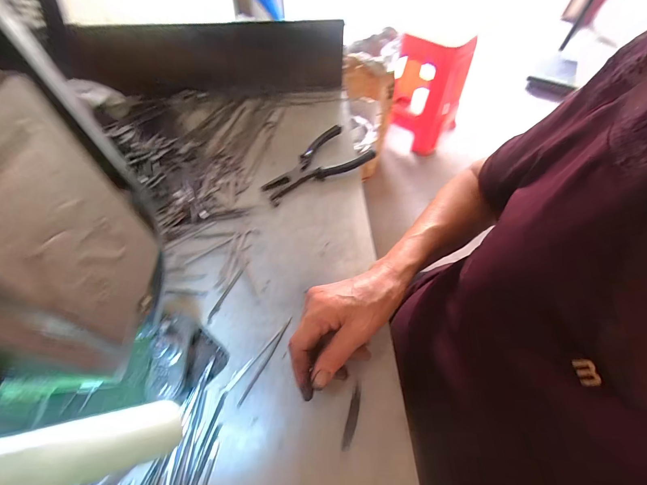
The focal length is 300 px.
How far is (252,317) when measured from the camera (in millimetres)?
334

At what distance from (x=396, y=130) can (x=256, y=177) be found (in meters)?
1.472

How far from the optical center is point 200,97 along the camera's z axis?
562mm

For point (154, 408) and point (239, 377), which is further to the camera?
point (239, 377)

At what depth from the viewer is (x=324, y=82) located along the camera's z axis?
71.6 centimetres

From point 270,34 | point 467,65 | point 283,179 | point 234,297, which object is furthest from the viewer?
point 467,65

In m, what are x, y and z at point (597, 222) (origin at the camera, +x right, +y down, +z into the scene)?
(0.162, -0.012, 0.177)

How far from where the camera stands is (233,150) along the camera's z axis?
1.584 feet

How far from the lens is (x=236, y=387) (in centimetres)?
29.3

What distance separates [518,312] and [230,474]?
27.6 cm

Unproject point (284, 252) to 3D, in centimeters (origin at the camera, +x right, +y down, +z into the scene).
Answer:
(-5.0, 1.3, 38.2)

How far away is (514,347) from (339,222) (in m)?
0.242

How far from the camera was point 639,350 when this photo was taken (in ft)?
0.525

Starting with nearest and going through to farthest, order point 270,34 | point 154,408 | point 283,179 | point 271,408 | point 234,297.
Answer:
point 154,408, point 271,408, point 234,297, point 283,179, point 270,34

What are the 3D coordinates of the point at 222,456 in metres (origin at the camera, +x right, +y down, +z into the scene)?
(-0.089, 0.188, 0.262)

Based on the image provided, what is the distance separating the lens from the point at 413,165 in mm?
1616

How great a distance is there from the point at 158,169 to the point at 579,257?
0.477 meters

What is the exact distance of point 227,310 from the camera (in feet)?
1.114

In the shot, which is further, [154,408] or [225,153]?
[225,153]

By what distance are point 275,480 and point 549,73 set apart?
2900 millimetres

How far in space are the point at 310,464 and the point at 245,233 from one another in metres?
0.262

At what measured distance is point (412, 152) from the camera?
1688 millimetres

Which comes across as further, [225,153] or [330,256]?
[225,153]
